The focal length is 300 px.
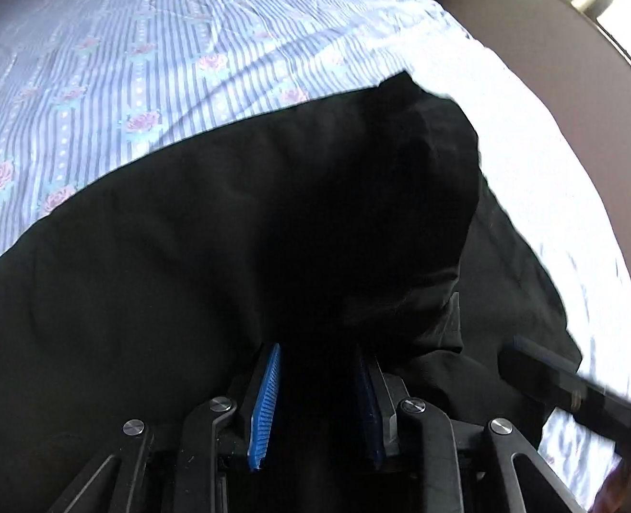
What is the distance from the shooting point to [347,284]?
0.114m

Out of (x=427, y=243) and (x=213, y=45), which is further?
(x=213, y=45)

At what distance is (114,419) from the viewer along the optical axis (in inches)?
3.07

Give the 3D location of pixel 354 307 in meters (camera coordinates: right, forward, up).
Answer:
(0.015, 0.108, -0.019)

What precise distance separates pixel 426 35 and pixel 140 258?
430mm

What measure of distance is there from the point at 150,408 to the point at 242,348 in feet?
0.145

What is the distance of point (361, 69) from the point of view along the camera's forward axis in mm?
196

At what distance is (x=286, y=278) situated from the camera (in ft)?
0.386

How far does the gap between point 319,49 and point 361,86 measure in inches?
2.10

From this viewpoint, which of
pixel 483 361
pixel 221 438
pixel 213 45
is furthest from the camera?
pixel 213 45

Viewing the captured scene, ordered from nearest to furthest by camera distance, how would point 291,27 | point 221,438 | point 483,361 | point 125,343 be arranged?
point 221,438, point 125,343, point 483,361, point 291,27

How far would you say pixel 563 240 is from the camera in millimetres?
212

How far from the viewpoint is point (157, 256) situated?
10.3 centimetres

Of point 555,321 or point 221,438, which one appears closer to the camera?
point 221,438

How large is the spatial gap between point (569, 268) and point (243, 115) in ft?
0.972

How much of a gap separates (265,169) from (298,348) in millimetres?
82

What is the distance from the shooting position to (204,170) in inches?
4.77

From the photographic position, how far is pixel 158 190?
11.1 centimetres

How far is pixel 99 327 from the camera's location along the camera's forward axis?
8.6cm

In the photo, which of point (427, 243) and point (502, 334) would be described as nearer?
point (427, 243)

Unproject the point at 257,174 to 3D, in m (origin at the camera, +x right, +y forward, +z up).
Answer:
(-0.027, 0.131, 0.038)

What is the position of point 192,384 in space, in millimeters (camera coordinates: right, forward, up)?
(-46, 95, -47)

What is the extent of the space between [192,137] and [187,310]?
8.4 cm
